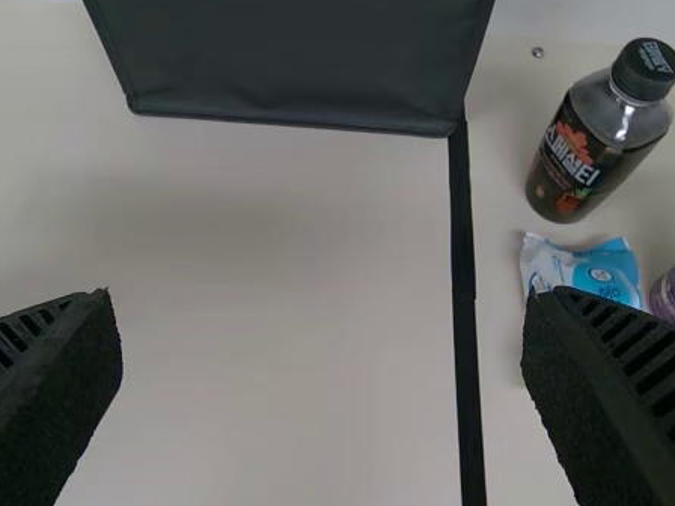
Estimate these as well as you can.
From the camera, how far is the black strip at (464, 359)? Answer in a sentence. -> I'd estimate 18 inches.
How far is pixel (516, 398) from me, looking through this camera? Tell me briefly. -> 17 inches from the camera.
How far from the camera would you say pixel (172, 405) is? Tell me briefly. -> 17 inches from the camera.
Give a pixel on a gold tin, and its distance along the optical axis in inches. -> I can't tell, because I don't see any gold tin.
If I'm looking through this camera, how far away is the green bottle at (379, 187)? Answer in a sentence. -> I can't find the green bottle in this picture.
